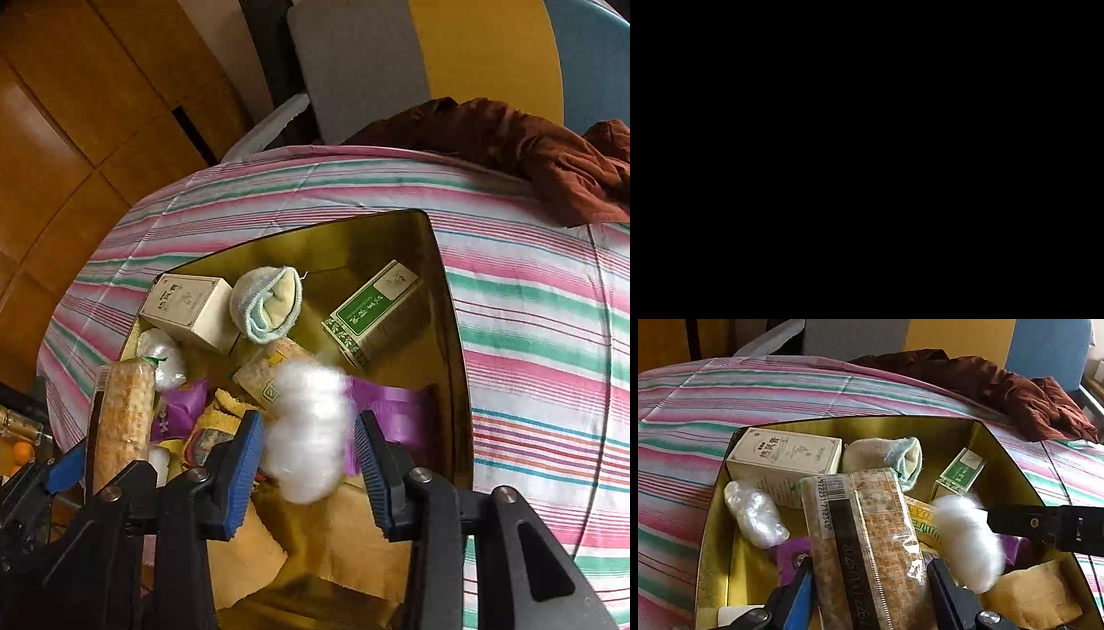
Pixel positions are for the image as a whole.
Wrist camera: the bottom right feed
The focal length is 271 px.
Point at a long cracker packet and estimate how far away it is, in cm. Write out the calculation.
Location: (868, 559)
Edges: (816, 585), (925, 563)
Size in the image = sqrt((925 - 816)^2 + (585 - 563)^2) = 111 px
Actual size ≈ 4.5 cm
Depth = focal length * actual size / size in the image = 271 * 4.5 / 111 = 11.0 cm
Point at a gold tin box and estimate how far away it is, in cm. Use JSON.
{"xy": [711, 536], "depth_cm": 16.9}
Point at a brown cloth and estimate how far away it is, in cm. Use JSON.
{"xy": [1005, 391], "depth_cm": 39.2}
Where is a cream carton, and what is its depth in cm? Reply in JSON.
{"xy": [783, 459], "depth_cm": 21.9}
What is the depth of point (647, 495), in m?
0.232
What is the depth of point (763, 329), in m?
1.091
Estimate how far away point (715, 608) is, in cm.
15.1
